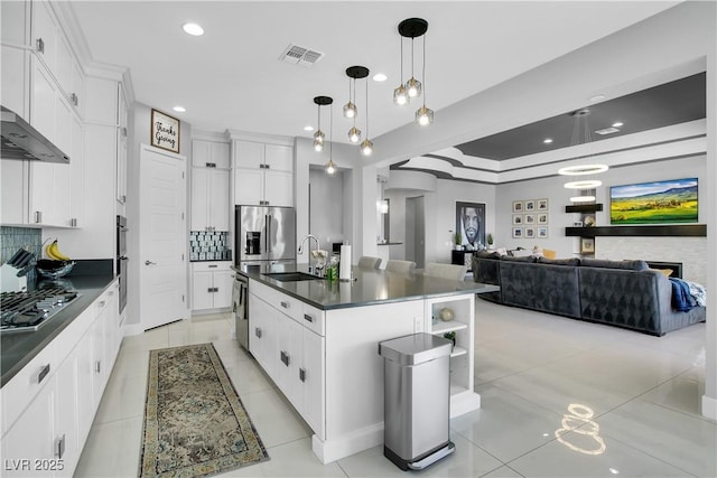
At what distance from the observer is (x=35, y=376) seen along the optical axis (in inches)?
47.8

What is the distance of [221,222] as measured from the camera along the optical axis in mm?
5812

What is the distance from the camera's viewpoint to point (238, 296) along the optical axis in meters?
3.77

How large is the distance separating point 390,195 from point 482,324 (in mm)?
6577

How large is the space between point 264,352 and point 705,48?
3995 mm

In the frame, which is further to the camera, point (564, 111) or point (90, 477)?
point (564, 111)

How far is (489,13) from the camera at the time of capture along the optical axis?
2.68 metres

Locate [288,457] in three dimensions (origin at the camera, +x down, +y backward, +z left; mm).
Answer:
(1241, -2000, 398)

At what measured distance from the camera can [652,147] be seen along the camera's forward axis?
7.00 m

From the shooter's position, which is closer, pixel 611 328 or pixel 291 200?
pixel 611 328

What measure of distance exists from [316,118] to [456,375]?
12.7ft

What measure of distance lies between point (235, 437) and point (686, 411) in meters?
3.12

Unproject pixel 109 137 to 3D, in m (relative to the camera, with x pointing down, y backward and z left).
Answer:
(-1.01, -3.50, 2.48)

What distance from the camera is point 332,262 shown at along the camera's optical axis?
9.93 ft

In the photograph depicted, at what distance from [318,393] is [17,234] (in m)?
2.55

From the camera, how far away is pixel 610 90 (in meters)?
3.04

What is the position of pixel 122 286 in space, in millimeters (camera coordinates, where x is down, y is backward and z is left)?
(521, -3896, 2609)

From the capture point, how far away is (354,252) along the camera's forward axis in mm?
6527

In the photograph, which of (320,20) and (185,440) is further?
(320,20)

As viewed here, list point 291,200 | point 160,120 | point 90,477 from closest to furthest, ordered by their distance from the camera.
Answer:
point 90,477, point 160,120, point 291,200

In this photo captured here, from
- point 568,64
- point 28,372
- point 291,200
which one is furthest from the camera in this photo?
point 291,200

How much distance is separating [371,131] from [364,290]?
12.7ft

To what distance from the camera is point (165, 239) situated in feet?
15.6
